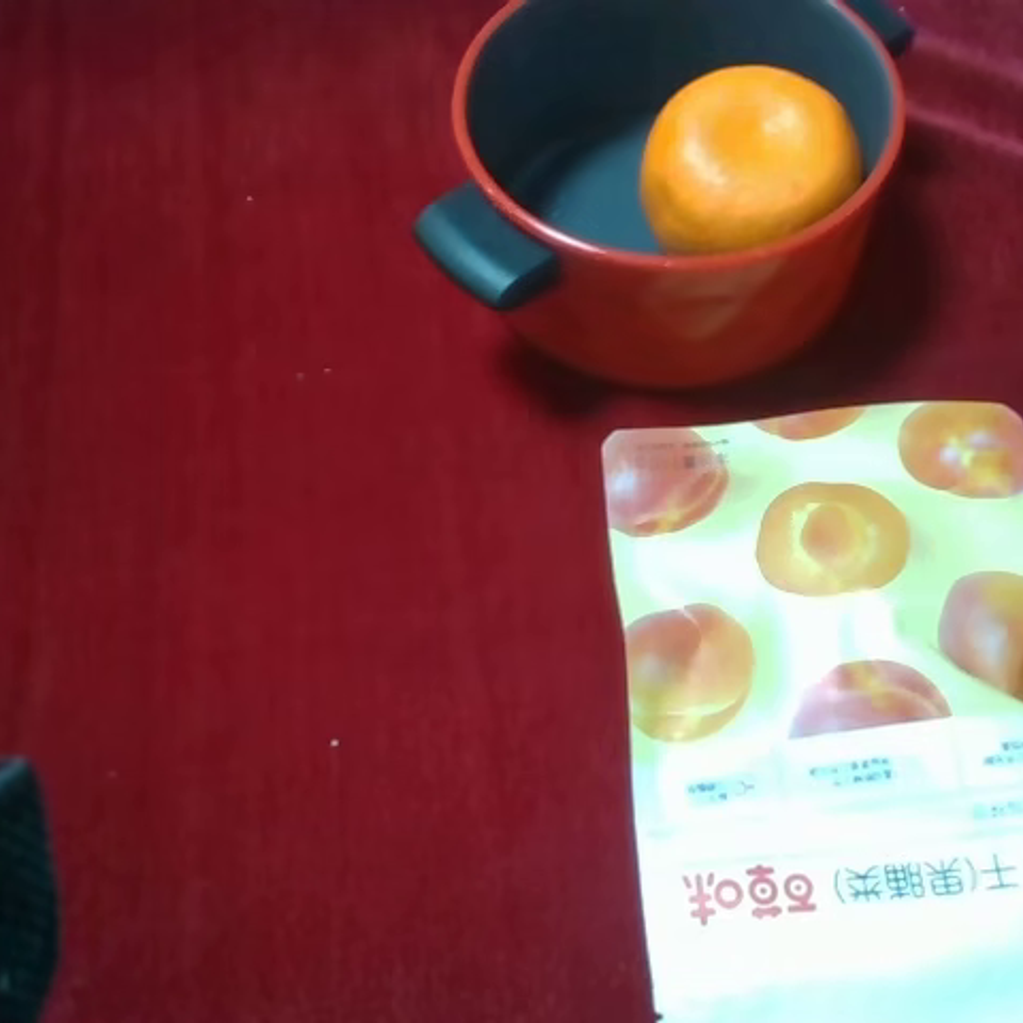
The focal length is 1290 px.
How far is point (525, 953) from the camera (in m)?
0.349
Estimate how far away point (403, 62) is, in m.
0.537
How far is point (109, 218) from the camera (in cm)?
49.6
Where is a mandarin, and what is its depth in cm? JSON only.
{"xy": [749, 156], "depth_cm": 42.2}
